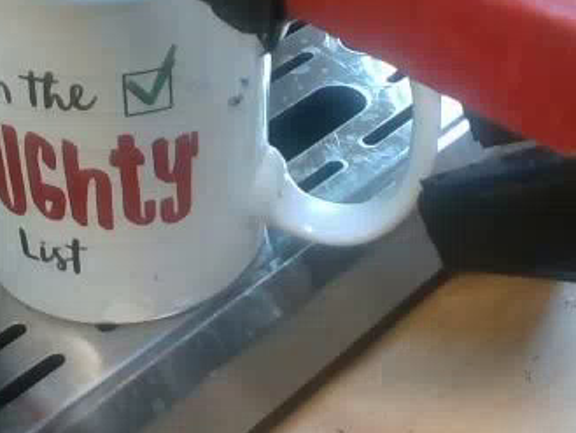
- What's nearer the camera in this picture, the spot at [478, 372] or the spot at [298, 197]?
= spot at [298, 197]
- How much distance separates the camera from the spot at [540, 163] (centimetres)? Leave out the unit.
= 22.0
- Compute the depth of the spot at [361, 93] in camera coordinates. Report lengths in centimetres. Leave out the unit.
= 34.8
- Taking depth into account, what's the distance between the spot at [361, 93] and the spot at [56, 342] (centimetres)? Leave out the unit.
= 13.9
- Hey, which is nearer the camera, the spot at [144, 184] or the spot at [335, 246]?
= spot at [144, 184]
- what depth is the spot at [56, 342] at
Report lengths in centimetres. Leave out the unit.
= 26.1
- I'd like to know the distance between the spot at [298, 197] and the spot at [335, 246]. Report lengths in centimetres. Leave out the unit.
= 1.6
